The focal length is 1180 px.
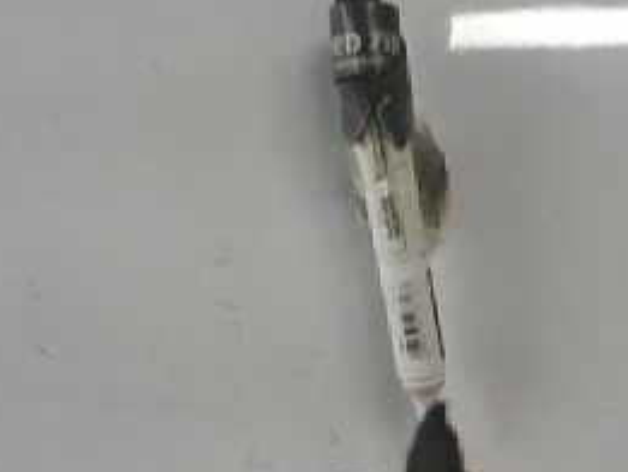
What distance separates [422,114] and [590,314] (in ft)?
0.261

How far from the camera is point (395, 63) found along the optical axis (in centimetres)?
32.2

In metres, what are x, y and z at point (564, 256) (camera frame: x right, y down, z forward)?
(0.076, 0.006, 0.352)

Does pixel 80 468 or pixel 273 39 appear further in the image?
pixel 80 468

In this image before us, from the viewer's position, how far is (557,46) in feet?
1.124

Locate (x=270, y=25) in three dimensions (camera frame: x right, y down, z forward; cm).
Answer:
(-1.2, -6.1, 34.6)

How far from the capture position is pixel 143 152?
1.162ft

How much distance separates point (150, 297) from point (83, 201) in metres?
0.035

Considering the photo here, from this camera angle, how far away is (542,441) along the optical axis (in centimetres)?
36.1

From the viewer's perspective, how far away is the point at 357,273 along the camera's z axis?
356 millimetres

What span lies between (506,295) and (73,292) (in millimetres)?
131

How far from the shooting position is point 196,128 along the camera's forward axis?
0.352 metres

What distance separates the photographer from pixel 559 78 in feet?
1.129

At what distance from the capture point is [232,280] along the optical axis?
1.178 ft

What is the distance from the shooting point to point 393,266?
1.088ft

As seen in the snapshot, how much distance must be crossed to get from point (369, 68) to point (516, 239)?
0.073m

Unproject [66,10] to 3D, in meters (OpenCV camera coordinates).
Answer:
(-0.070, -0.064, 0.349)

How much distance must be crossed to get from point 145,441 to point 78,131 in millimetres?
97

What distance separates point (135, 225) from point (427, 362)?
96mm
